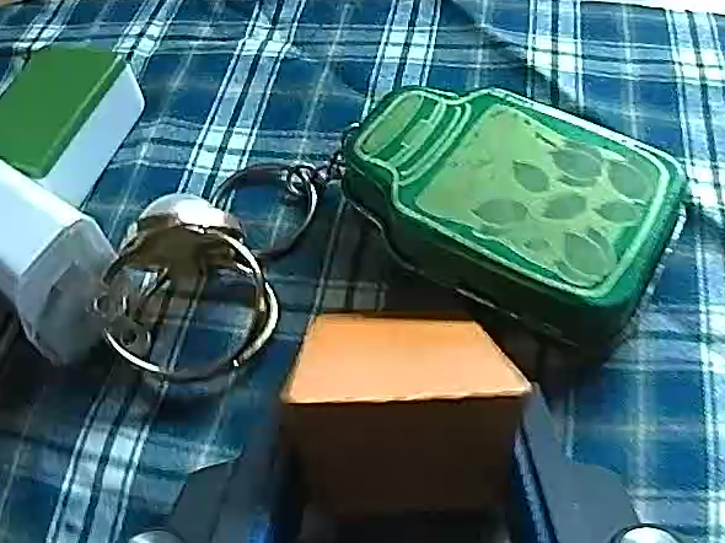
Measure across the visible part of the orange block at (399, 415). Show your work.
Physical size ≈ 3.2 cm
Edge pixels: (282, 415), (521, 415)
Apparent size = 521 - 282 = 239 px
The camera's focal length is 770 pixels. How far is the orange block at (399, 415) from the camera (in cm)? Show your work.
Distance = focal length × physical size / apparent size = 770 × 3.2 / 239 = 10.3 cm
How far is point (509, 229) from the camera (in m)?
0.135
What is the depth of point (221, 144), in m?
0.177
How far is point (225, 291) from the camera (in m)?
0.151
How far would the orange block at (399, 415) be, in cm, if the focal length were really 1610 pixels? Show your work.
Distance = focal length × physical size / apparent size = 1610 × 3.2 / 239 = 21.6 cm
